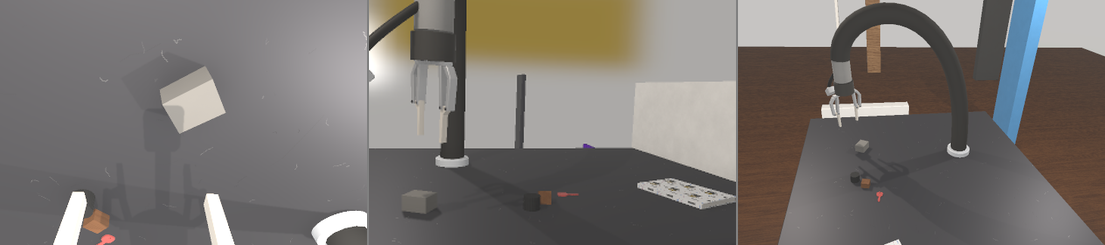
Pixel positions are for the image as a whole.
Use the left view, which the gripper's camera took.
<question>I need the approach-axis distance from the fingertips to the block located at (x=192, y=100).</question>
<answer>Approximately 10.6 cm.</answer>
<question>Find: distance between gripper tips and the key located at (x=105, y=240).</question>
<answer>Approximately 30.7 cm.</answer>
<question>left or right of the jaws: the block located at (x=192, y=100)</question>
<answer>Right.</answer>
